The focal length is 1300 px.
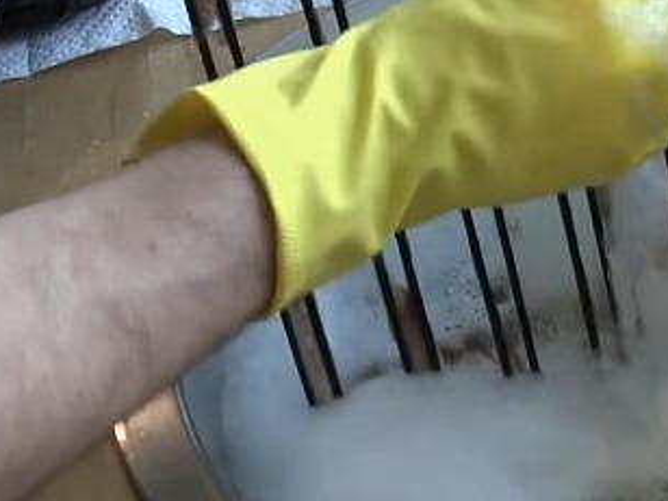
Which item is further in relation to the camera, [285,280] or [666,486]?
[666,486]

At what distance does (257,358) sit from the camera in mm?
895

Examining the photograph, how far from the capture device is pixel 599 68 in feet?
1.88

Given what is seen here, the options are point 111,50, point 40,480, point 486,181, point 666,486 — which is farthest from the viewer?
point 111,50

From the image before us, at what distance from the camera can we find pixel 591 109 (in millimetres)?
583

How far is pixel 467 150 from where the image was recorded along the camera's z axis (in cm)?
59

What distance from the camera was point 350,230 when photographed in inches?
21.8

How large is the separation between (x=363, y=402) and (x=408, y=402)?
0.10 feet

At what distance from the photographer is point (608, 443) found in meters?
0.86

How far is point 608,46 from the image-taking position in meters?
0.57

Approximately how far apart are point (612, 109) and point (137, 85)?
0.46 m

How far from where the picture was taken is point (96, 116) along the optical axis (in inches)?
37.1

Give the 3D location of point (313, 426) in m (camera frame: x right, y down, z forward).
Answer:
(-0.01, 0.12, 0.87)

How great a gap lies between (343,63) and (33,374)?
207mm

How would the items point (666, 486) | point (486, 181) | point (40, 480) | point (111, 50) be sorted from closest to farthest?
point (40, 480)
point (486, 181)
point (666, 486)
point (111, 50)

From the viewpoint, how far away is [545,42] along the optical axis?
578mm

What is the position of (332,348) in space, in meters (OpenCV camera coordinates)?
(0.00, 0.07, 0.92)

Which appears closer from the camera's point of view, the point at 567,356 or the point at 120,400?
the point at 120,400

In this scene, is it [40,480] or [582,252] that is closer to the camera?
[40,480]

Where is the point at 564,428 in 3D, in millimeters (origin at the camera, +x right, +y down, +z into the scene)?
(154, 119, 863)

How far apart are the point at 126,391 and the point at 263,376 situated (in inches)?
15.4

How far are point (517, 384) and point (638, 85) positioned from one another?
1.15ft

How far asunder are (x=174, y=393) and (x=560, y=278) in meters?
0.32
